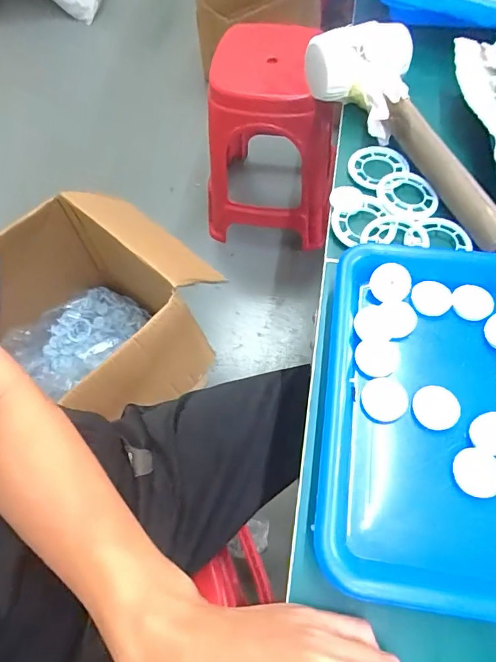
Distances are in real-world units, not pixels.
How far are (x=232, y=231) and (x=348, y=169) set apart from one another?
0.923 m

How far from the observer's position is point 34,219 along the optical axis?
3.066 feet

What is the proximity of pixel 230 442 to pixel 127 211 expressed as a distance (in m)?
0.614

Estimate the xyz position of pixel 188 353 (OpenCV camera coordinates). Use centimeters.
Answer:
(-10.5, 3.9, 79.2)

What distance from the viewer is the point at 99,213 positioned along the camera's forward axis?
899 millimetres

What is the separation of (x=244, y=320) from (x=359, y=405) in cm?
90.1

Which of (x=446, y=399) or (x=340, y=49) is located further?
(x=340, y=49)

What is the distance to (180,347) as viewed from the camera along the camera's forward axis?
0.776 m

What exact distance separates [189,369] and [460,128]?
1.803 ft

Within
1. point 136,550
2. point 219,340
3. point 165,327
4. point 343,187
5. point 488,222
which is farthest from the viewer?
point 219,340

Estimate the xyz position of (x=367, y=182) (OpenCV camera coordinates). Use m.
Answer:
(0.115, -0.143, 0.427)

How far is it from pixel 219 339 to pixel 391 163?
0.802 m

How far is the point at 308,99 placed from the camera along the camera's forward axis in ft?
3.102

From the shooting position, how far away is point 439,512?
0.291 metres

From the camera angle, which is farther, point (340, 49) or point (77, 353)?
point (77, 353)

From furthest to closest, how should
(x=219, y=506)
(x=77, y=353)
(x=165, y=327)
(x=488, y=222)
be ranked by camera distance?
(x=77, y=353), (x=165, y=327), (x=219, y=506), (x=488, y=222)

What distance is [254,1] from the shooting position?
1377mm

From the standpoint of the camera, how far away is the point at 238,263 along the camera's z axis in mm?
1390

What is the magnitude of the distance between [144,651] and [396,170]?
0.425 meters

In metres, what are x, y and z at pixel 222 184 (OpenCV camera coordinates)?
(-0.068, -0.399, 1.216)

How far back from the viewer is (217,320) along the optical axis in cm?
121.7

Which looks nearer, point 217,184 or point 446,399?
point 446,399

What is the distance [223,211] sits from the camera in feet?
4.158
